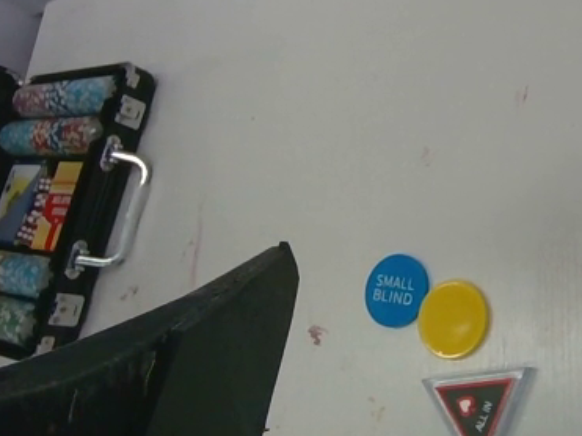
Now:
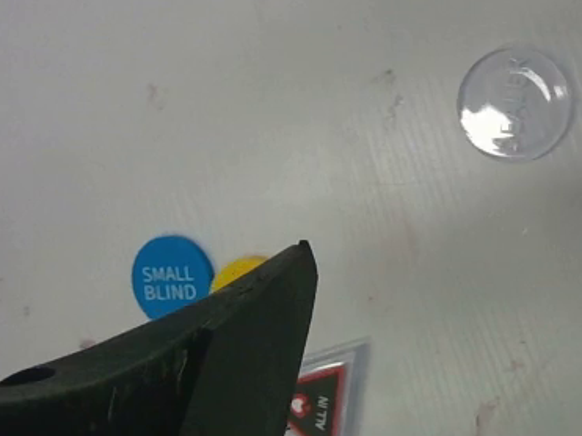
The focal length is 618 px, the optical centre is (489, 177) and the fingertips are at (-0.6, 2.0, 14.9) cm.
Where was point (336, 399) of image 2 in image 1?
[498, 407]
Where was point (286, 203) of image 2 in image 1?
[499, 247]
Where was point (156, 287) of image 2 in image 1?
[383, 291]
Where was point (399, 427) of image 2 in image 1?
out of view
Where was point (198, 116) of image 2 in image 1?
[451, 174]
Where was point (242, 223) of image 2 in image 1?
[460, 255]
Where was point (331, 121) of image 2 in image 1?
[548, 192]
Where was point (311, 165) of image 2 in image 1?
[525, 222]
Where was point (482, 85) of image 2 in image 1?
out of view
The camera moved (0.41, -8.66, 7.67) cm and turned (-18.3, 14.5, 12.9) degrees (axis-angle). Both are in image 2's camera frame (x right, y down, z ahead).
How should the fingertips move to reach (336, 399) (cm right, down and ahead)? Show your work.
Same point in image 1: (498, 407)
Lens distortion: small
Corrected for the turn = (498, 407) rotated by (18.3, -14.5, -12.9) degrees = (371, 213)
Shift in y = 213 - 399 = -186 px
Pixels from centre = 213 - 177 = 36 px
Depth = (focal length · move down - pixels from centre · move ahead) / shift = (618 · (-8.66) - 36 · 7.67) / (-186) = (-5351.88 - 276.12) / (-186) = -5628 / (-186) = 30.3 cm
Right of the camera = (x - centre x) · depth / focal length = (336 - 489) · 30.3 / 618 = -7.5 cm
Down from the camera = (y - centre y) · depth / focal length = (399 - 177) · 30.3 / 618 = 10.9 cm
Offset = (right, down, depth) - fingertips = (-7.5, 10.9, 30.3) - (-0.6, 2.0, 14.9) = (-6.9, 8.9, 15.4) cm
Between the fingers? no
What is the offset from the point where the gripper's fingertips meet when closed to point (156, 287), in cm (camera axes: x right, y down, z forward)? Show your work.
Same point in image 1: (383, 291)
Lens distortion: small
Corrected for the turn = (383, 291) rotated by (18.3, -14.5, -12.9) degrees = (222, 134)
Shift in y = 134 - 287 = -153 px
Pixels from centre = 134 - 177 = -43 px
Depth = (focal length · move down - pixels from centre · move ahead) / shift = (618 · (-8.66) - (-43) · 7.67) / (-153) = (-5351.88 - (-329.81)) / (-153) = -5022.07 / (-153) = 32.8 cm
Right of the camera ≈ -17.9 cm
Down from the camera ≈ 5.9 cm
Offset = (right, down, depth) - fingertips = (-17.9, 5.9, 32.8) - (-0.6, 2.0, 14.9) = (-17.3, 3.9, 17.9) cm
Between the fingers? no
